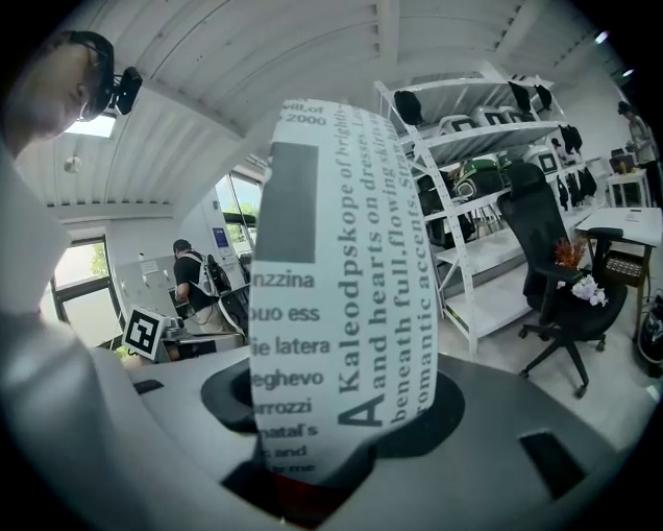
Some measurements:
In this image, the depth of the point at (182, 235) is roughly 2.2 metres.
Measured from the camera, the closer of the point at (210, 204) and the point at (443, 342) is the point at (443, 342).
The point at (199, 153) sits 1.4 metres from the camera.
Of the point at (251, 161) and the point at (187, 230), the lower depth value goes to the point at (187, 230).
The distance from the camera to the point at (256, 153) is 4.6 metres.
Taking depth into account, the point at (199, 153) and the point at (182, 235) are 1.5 metres apart.
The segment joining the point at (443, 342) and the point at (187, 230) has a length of 4.0 metres.
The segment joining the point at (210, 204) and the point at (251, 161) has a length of 2.8 metres.
